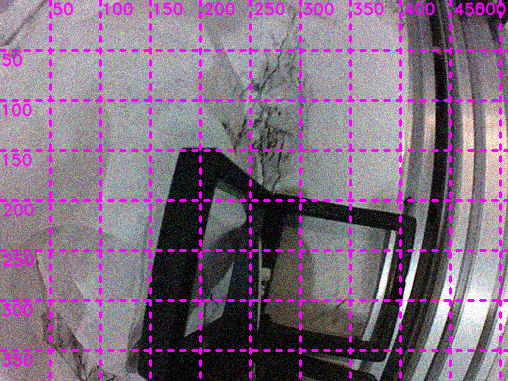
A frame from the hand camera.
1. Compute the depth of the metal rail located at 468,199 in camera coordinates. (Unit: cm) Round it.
12
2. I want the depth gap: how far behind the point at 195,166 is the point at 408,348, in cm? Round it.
5
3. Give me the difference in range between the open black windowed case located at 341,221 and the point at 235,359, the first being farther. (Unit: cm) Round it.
6
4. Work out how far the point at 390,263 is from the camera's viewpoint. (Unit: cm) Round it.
11
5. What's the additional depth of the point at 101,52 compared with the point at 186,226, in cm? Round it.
5
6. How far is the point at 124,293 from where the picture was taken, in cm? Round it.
14
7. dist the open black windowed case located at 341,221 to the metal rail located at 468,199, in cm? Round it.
8
